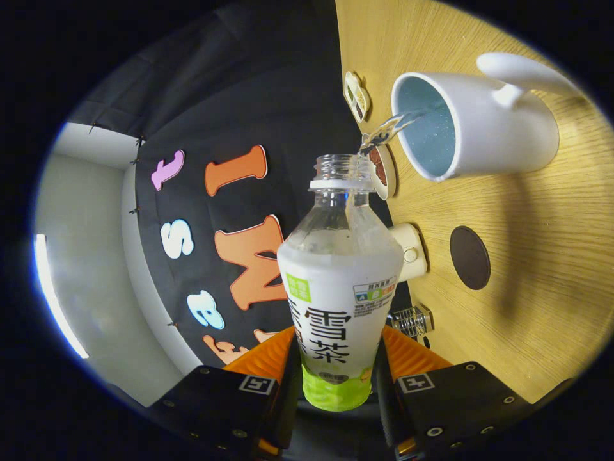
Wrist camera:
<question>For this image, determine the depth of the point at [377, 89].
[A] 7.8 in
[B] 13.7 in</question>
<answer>[B] 13.7 in</answer>
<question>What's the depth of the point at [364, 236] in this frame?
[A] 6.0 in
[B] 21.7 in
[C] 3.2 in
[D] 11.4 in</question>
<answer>[C] 3.2 in</answer>
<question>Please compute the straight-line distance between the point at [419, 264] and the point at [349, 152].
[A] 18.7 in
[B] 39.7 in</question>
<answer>[A] 18.7 in</answer>
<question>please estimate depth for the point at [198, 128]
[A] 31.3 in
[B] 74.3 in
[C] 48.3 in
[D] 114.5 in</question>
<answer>[A] 31.3 in</answer>
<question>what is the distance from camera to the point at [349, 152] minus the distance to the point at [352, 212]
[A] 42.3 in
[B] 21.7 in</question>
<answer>[B] 21.7 in</answer>
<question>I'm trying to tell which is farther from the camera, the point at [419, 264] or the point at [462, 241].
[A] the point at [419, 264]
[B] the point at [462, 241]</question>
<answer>[A] the point at [419, 264]</answer>
